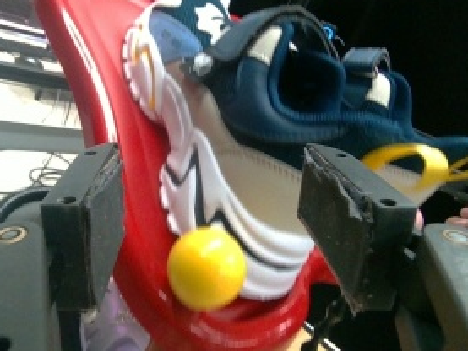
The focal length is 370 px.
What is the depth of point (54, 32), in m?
0.220
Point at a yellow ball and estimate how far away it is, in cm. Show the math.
Location: (206, 269)
Opposite edges: (206, 226), (206, 311)
Size in the image = 311 - 226 = 85 px
Real size ≈ 3.4 cm
Distance = focal length × real size / size in the image = 370 × 3.4 / 85 = 14.8 cm
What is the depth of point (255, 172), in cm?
16.7
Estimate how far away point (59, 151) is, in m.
1.920
